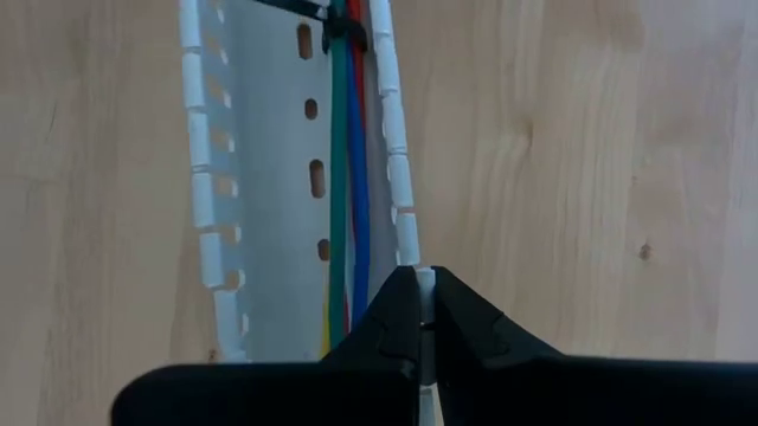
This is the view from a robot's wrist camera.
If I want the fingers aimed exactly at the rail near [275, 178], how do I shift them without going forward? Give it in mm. left: 49 millimetres and up: 18 millimetres
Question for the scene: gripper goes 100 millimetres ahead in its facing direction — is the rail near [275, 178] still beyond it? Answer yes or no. no
